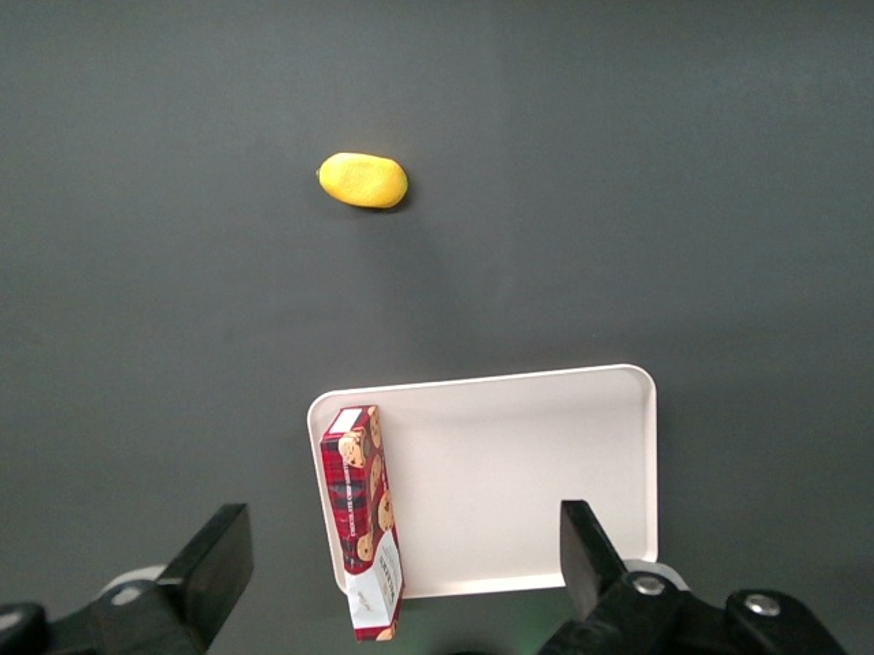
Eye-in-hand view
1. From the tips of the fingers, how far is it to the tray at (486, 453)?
I'd put it at 444 millimeters.
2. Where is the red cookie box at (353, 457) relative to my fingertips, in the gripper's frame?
Move the gripper 71 millimeters to the left, 123 millimeters down and 331 millimeters forward.
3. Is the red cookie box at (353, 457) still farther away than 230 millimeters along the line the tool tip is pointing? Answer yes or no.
Yes
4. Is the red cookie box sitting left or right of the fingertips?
Left!
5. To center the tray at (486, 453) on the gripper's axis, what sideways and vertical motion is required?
To line the gripper up with the tray at (486, 453) in its own frame, it should move 66 millimeters to the right and 152 millimeters down.
